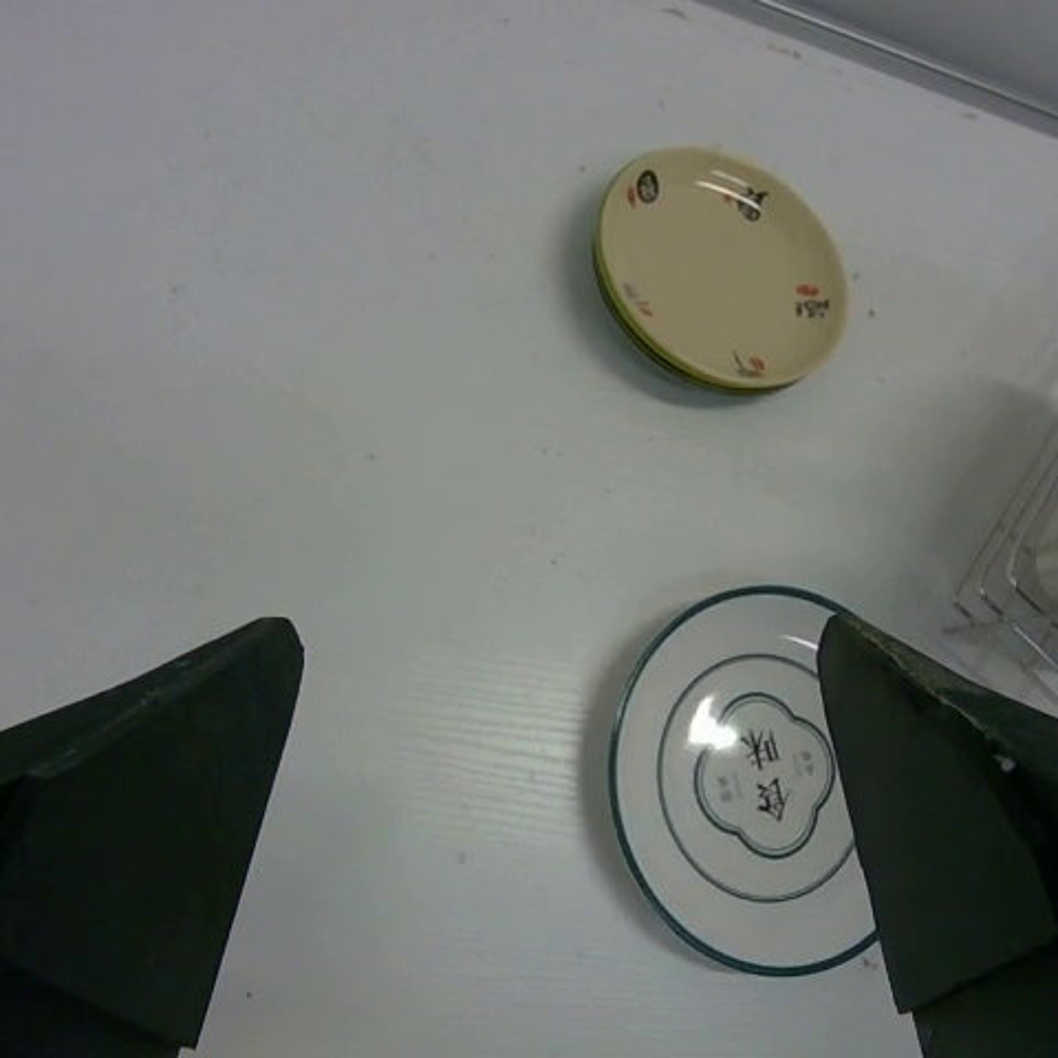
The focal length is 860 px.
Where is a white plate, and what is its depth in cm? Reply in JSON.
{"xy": [726, 783], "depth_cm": 41.1}
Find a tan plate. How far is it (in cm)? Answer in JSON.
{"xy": [726, 274], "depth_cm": 47.6}
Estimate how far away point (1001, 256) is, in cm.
57.5
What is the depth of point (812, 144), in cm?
55.2
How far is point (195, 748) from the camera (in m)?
0.110
